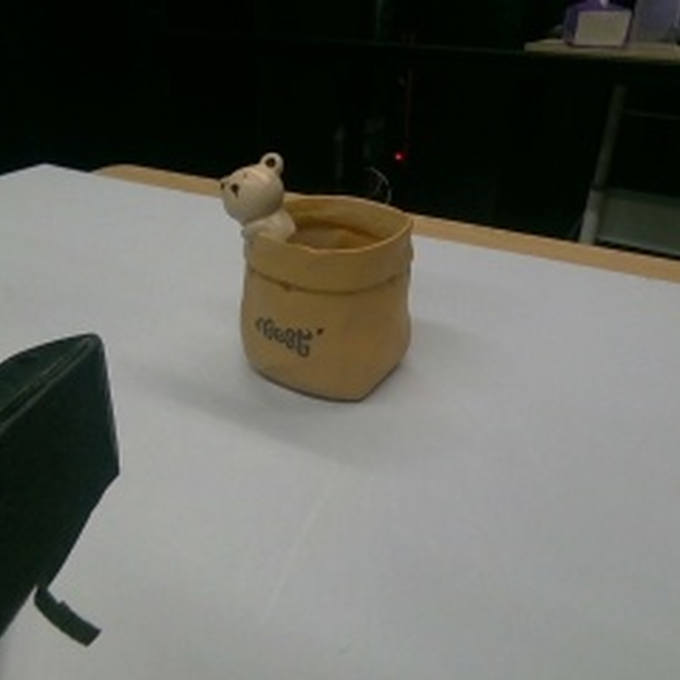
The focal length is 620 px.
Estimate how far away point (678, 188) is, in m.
1.53
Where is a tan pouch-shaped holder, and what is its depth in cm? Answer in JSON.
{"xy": [324, 315], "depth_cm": 26.6}
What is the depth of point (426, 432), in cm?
27.4
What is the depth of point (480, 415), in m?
0.28
